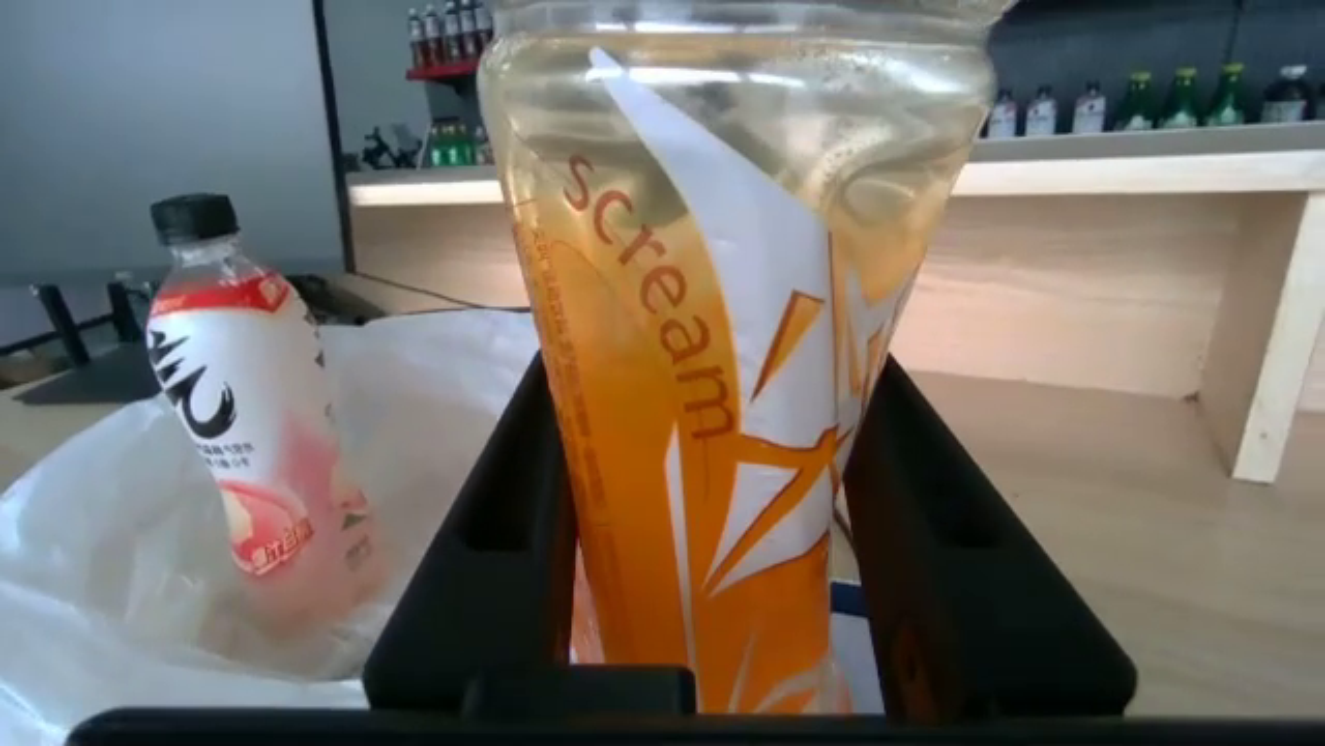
1. What is the longest measurement of the bottle seen at (237, 359)?
~21.1 cm
